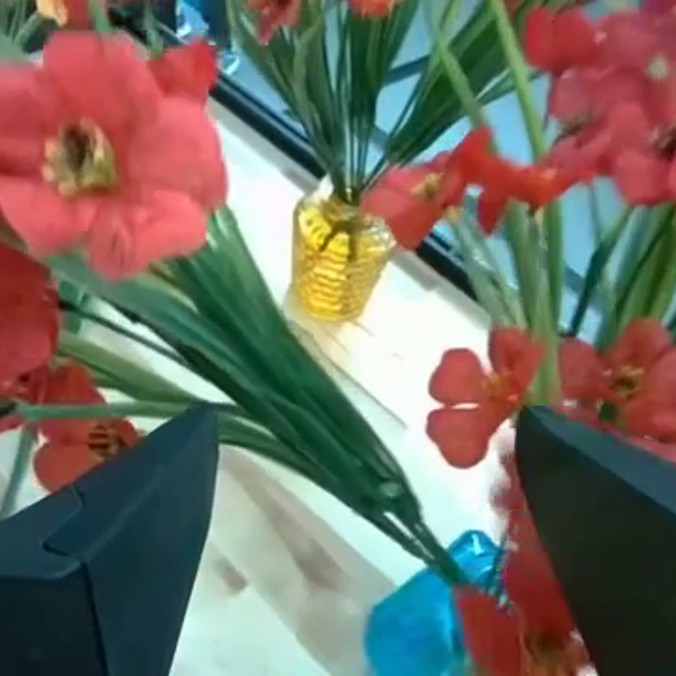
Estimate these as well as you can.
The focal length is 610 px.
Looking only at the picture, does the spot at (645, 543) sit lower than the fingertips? Yes.
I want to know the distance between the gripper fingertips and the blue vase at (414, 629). About 197 mm from the blue vase at (414, 629).
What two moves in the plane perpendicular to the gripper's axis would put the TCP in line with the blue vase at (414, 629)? Go 29 mm to the right and 161 mm down.
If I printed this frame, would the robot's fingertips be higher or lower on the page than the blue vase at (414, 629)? In the frame, the robot's fingertips appear higher than the blue vase at (414, 629).
